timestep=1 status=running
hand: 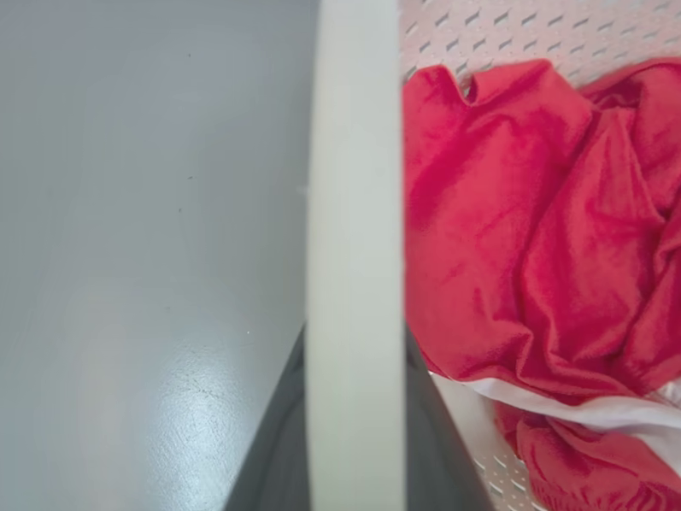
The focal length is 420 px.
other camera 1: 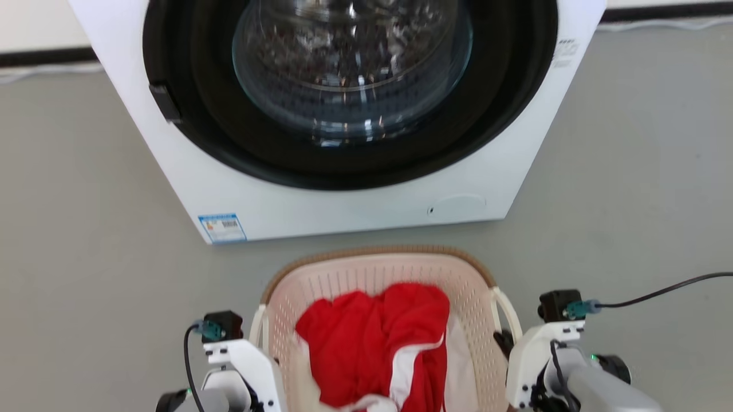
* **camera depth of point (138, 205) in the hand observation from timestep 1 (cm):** 20.9
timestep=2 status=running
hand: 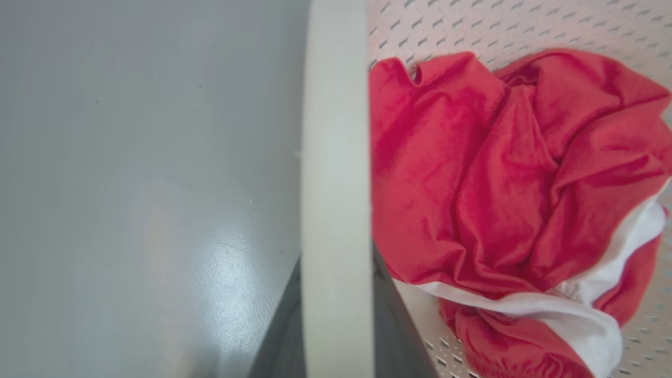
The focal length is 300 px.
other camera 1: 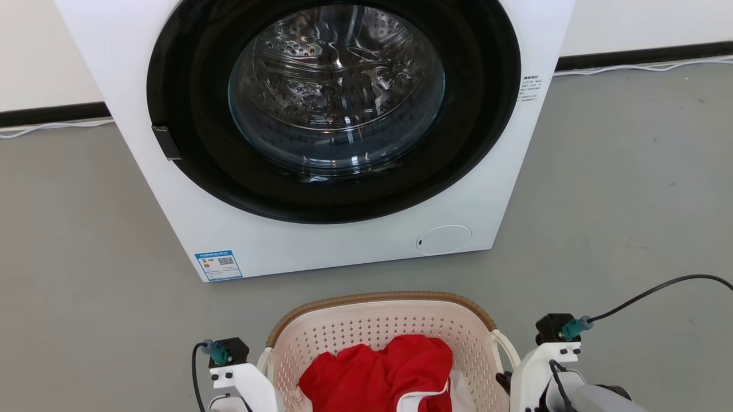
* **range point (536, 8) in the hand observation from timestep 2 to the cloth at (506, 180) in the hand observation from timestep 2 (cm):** 9.4
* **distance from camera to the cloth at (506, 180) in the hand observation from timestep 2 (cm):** 17.5
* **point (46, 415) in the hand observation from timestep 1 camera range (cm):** 20.6
